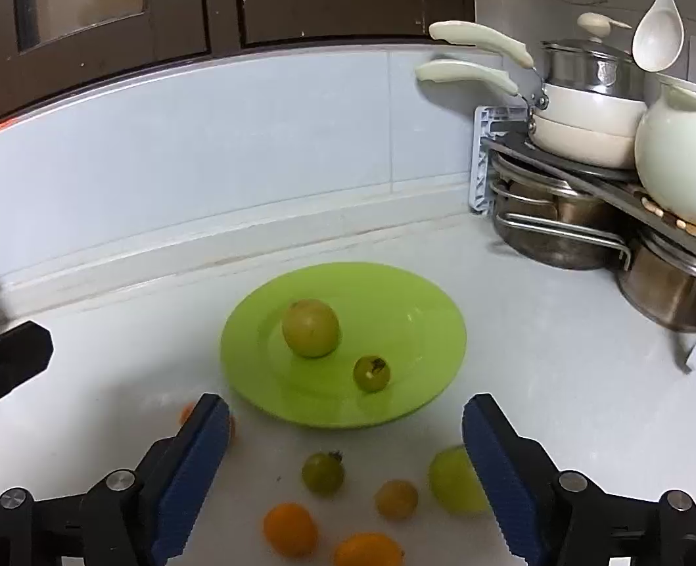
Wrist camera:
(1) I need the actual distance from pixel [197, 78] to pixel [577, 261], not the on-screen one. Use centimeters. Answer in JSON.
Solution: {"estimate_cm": 50.3}
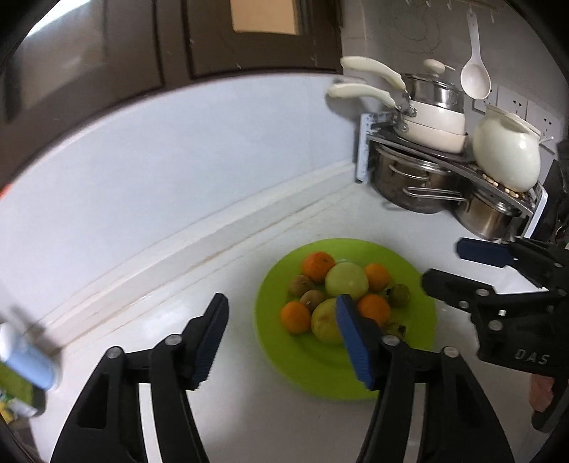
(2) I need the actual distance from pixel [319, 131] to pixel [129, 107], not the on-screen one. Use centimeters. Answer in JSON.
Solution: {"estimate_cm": 31.9}
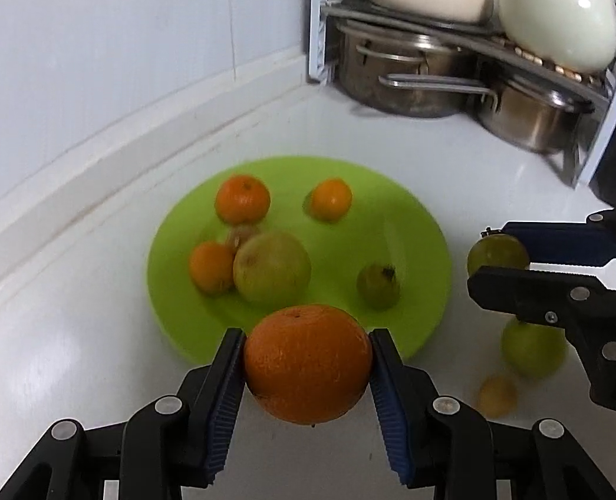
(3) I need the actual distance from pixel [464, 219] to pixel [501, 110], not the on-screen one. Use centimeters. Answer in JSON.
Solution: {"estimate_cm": 20.2}
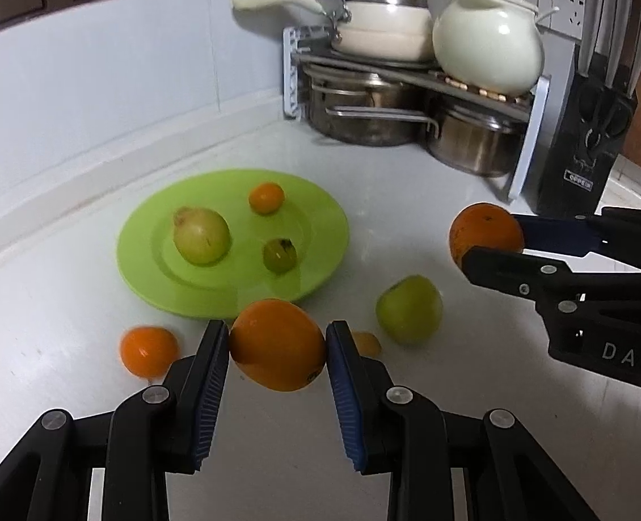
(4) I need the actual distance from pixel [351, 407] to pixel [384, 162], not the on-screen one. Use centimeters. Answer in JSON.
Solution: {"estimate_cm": 44.3}
